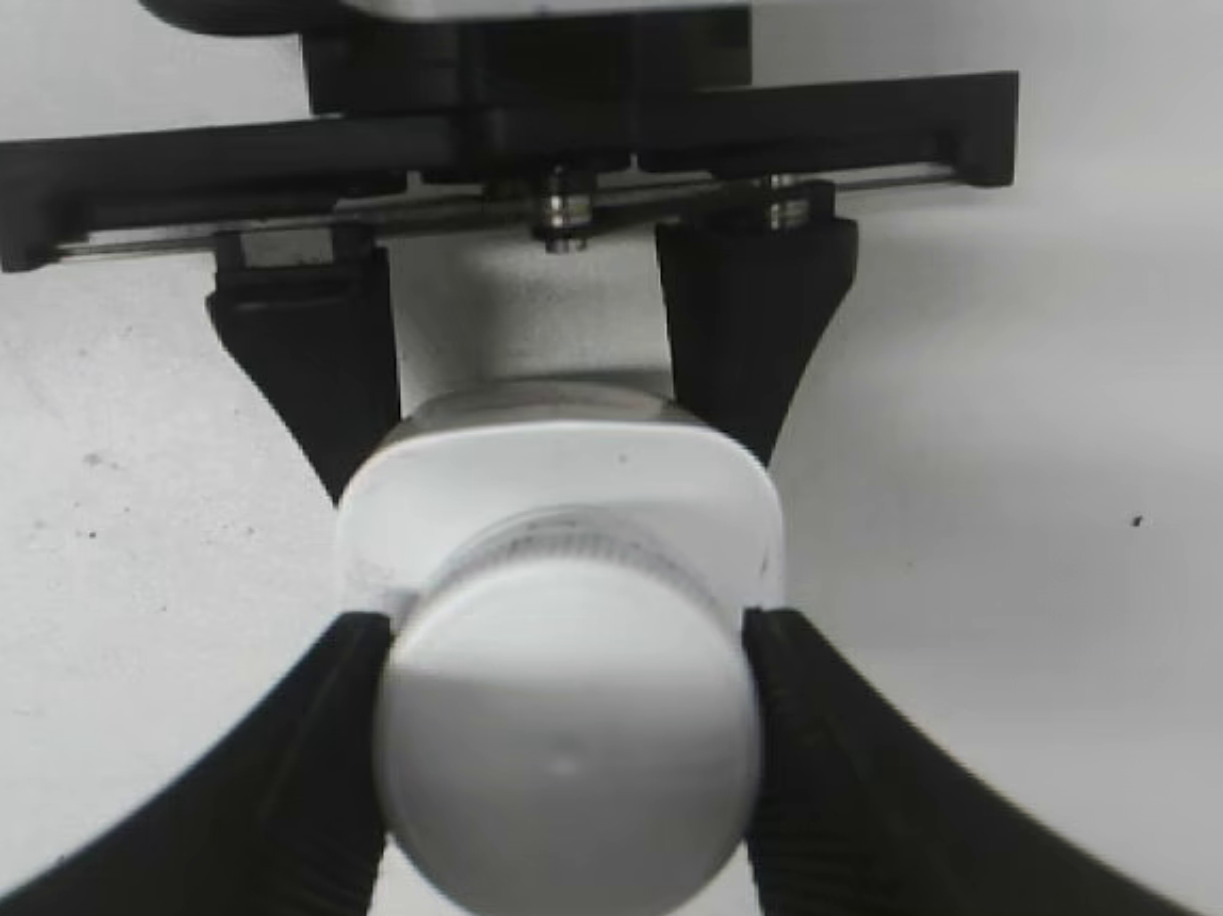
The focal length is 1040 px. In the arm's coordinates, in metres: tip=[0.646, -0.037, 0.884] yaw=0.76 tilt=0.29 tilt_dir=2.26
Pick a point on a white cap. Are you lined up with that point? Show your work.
White cap: pixel (565, 765)
Going straight down, the gripper lands at: (569, 690)
Gap right in the image ≈ -0.001 m
Gap up in the image ≈ 0.001 m
Image right, in the arm's axes = (cos(yaw), sin(yaw)) = (cos(0.76), sin(0.76)) = (0.725, 0.689)
Image up, in the arm's axes = (-sin(yaw), cos(yaw)) = (-0.689, 0.725)
Move = gap right × image right + gap up × image up = -0.001 × (0.725, 0.689) + 0.001 × (-0.689, 0.725) = (-0.001, 0.000) m
New position = tip + move = (0.646, -0.037) + (-0.001, 0.000) = (0.645, -0.037) m
Length of the move = √((-0.001)² + 0.000²) = 0.001 m
Lined up (within 0.02 m)? 0.001 < 0.02, so yes
